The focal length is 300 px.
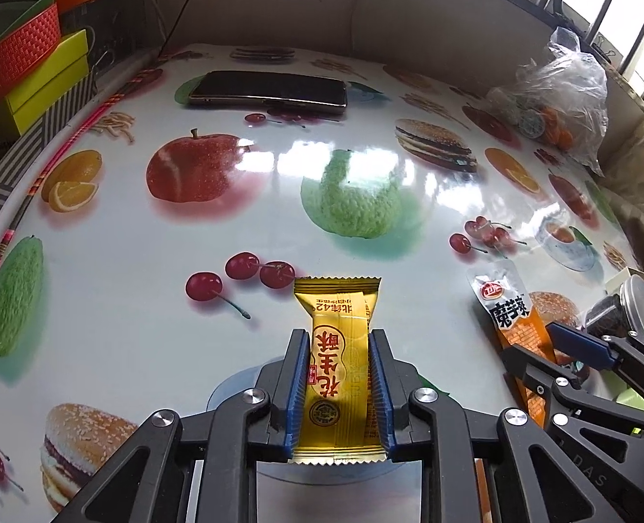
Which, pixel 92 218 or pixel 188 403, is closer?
pixel 188 403

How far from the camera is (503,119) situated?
36.5 centimetres

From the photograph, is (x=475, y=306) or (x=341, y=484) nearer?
(x=341, y=484)

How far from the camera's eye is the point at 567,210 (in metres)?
0.271

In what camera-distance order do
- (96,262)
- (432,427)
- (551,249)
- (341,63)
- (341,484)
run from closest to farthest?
(432,427), (341,484), (96,262), (551,249), (341,63)

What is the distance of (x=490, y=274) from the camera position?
186 millimetres

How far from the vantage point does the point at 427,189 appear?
228 mm

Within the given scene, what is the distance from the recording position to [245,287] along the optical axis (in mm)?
159

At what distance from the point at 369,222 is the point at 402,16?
40.2cm

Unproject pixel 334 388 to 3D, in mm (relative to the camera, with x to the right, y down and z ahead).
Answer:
(4, 48, 106)

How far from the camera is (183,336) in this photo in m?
0.138

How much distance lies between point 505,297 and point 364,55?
0.435 m

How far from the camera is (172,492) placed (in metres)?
0.049

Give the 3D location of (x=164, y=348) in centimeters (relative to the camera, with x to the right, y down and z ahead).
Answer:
(-8.0, 4.3, 13.3)

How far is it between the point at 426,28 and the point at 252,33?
0.279 m

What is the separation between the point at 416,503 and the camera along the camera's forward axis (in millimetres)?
107

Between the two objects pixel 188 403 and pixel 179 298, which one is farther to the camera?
pixel 179 298

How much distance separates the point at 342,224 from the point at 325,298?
77 millimetres

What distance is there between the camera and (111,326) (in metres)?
0.131

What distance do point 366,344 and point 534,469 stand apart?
0.077m

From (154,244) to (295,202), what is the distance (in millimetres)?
95

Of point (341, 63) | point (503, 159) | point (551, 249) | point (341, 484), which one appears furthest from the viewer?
point (341, 63)

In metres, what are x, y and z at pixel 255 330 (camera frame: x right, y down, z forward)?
(-0.034, 0.035, 0.147)
